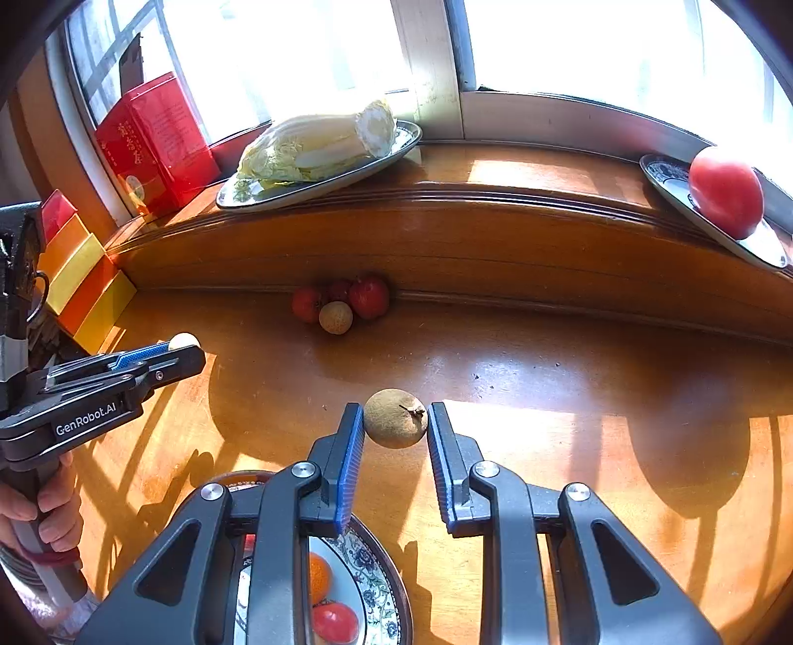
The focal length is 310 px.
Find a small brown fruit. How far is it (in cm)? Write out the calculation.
Pixel: (395, 417)
Edge pixels: (395, 389), (395, 448)
Span in the image = 448 − 389 = 59 px
Physical span ≈ 2.3 cm
Depth = focal length × physical span ÷ span in the image = 310 × 2.3 ÷ 59 = 12.1 cm
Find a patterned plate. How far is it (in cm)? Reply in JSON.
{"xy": [367, 583], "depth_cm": 12.1}
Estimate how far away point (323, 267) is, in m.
0.253
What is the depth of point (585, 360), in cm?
18.7
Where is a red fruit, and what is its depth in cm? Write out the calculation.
Pixel: (370, 292)
Edge pixels: (369, 276), (369, 319)
Span in the image = 319 − 276 = 43 px
Physical span ≈ 3.4 cm
Depth = focal length × physical span ÷ span in the image = 310 × 3.4 ÷ 43 = 24.5 cm
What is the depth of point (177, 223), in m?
0.265
